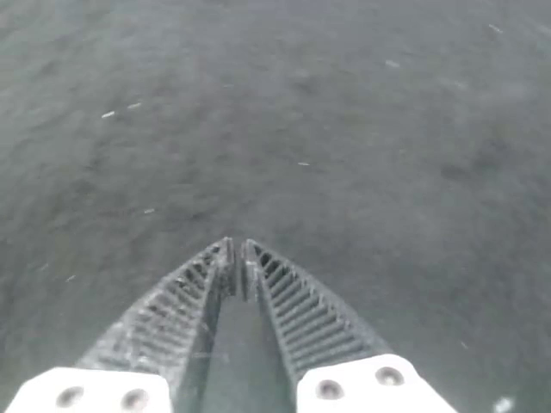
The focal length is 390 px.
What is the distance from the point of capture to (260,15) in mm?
171

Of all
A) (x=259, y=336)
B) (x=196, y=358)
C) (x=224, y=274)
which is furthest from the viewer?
(x=259, y=336)

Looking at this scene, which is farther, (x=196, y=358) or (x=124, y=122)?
(x=124, y=122)

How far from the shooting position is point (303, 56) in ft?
0.551

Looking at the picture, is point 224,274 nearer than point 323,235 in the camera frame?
Yes

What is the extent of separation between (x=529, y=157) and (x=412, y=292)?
0.074 m

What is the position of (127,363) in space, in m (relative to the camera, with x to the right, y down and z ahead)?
(-0.030, 0.034, 0.081)

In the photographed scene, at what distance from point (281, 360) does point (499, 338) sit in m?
0.105

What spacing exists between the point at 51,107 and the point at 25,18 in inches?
1.74

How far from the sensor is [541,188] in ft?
0.516

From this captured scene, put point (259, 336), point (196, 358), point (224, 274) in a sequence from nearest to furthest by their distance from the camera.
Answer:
point (196, 358) < point (224, 274) < point (259, 336)

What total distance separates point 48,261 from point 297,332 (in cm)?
11.2

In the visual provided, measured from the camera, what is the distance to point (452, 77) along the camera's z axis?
16.6cm

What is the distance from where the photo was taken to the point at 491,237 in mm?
154

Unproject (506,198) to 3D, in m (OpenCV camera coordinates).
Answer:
(0.094, -0.001, 0.157)

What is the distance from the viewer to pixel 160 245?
0.155 metres

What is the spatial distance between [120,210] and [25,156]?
0.151ft

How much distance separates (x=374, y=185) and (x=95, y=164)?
11.4cm

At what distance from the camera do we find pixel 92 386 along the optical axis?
73 millimetres

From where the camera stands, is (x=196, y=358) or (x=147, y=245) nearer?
(x=196, y=358)

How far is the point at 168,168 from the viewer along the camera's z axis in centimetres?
16.0

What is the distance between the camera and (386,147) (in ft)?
0.528

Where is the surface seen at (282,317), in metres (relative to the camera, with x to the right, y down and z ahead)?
(0.003, 0.029, 0.097)
